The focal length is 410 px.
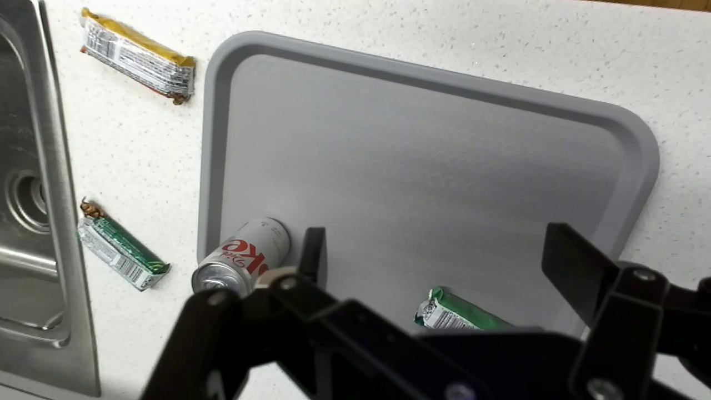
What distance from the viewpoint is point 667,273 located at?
375mm

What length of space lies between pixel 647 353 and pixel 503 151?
1.019 feet

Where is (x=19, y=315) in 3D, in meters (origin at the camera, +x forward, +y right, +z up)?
(0.604, -0.507, -0.179)

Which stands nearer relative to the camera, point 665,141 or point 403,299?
point 665,141

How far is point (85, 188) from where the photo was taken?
1.608 feet

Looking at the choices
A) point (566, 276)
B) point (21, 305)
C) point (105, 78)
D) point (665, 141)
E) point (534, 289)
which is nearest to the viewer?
point (566, 276)

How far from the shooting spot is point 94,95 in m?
0.446

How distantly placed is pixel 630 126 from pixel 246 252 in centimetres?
34.5

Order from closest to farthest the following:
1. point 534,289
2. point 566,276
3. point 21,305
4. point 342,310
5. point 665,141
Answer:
point 342,310 < point 566,276 < point 665,141 < point 534,289 < point 21,305

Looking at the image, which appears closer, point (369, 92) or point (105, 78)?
point (369, 92)

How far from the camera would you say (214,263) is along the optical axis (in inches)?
13.90

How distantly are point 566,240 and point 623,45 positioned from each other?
0.879ft

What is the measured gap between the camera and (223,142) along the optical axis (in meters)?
0.425

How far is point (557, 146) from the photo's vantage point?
35.9cm

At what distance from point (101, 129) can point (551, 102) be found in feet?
1.535

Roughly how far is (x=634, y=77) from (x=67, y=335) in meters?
0.749

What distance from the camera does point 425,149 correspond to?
1.264 ft

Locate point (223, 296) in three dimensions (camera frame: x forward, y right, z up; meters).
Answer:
(0.108, -0.036, -0.027)

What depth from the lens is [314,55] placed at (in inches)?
14.39

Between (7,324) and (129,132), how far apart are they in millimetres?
403

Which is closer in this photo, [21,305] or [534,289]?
[534,289]

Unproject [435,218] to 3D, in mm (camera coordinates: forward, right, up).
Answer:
(405, 76, -23)

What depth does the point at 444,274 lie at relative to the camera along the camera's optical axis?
0.423 meters
